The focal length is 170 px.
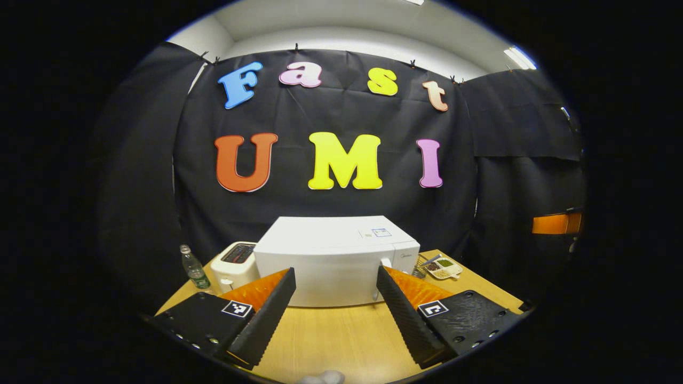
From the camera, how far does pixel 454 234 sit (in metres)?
0.836

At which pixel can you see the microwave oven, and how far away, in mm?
(331, 255), 329 mm

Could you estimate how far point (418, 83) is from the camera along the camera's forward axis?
76.0cm

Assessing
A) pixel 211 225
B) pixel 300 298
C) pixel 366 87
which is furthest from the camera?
pixel 366 87

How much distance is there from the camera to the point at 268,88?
24.71 inches

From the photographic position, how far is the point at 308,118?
697 millimetres

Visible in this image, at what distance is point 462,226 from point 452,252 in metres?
0.188

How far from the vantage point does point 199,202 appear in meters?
0.573

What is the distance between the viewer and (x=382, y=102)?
2.494 ft

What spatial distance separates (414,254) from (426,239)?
572 mm

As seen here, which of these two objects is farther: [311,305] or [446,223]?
[446,223]

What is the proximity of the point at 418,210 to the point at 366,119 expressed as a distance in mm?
588

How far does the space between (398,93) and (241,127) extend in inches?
33.40

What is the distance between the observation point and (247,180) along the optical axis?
64.3cm

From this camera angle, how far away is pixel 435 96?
2.486 feet

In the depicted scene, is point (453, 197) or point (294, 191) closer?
point (294, 191)

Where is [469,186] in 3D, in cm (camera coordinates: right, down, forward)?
(76.8, -4.9, 79.2)

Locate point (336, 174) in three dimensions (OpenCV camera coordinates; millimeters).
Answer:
(-11, -98, 746)
